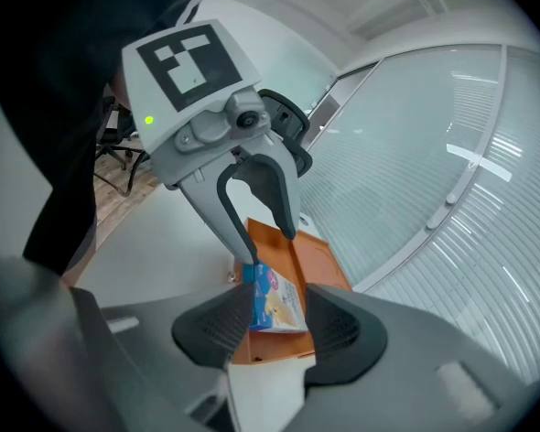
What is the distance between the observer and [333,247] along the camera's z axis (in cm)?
58.6

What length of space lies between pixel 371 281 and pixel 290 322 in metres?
0.380

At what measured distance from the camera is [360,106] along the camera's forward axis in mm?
733

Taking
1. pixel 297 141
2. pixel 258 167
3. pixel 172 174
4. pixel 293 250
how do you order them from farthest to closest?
1. pixel 297 141
2. pixel 293 250
3. pixel 258 167
4. pixel 172 174

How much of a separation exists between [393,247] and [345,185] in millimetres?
397

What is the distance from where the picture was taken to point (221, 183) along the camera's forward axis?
112 mm

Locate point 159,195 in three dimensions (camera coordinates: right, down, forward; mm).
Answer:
(-230, -43, 246)

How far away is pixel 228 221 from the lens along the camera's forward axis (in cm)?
11.6

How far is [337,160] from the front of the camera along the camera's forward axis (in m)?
0.773

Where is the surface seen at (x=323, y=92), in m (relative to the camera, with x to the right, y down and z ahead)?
(0.744, -1.781, 1.511)

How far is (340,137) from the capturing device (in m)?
0.821

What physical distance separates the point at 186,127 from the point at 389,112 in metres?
0.985

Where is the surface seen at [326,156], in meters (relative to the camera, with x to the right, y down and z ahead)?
(0.393, -0.425, 0.883)

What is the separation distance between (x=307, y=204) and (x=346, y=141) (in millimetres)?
492

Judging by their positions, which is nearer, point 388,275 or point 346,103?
point 388,275

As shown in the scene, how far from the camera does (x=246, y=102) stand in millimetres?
81

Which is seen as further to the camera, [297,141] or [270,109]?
[297,141]

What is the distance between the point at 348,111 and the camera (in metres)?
0.837

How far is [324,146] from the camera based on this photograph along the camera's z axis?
94.1cm

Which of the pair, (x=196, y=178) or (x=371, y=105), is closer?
(x=196, y=178)

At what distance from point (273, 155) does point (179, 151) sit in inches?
3.06

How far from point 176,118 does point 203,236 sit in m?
0.213

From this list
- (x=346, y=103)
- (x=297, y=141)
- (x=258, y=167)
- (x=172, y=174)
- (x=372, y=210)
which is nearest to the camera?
(x=172, y=174)
